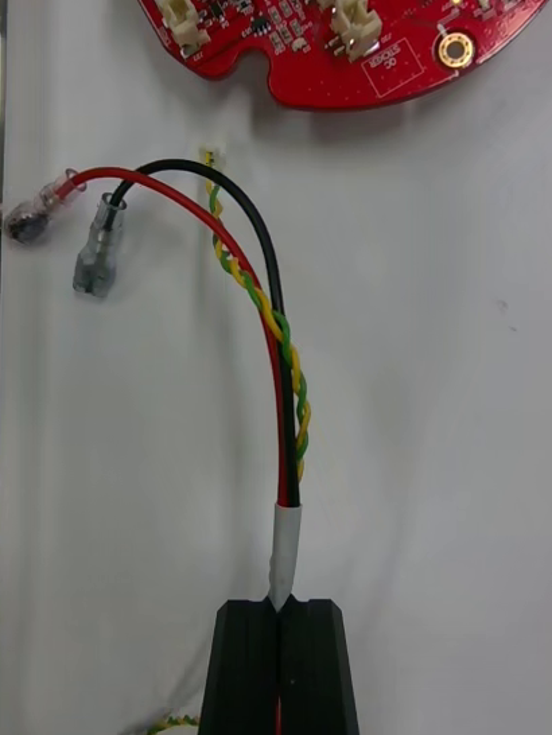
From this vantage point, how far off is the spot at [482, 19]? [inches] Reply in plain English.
The spot at [482, 19] lies at roughly 4in from the camera.
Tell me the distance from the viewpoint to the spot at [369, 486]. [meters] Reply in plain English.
Seen from the camera, the spot at [369, 486] lies at a depth of 0.13m.
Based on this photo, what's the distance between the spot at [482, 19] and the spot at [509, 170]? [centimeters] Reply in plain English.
A string stretched from the spot at [482, 19] to the spot at [509, 170] would measure 3cm.
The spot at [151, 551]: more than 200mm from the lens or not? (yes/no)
no
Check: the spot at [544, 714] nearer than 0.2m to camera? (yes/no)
yes
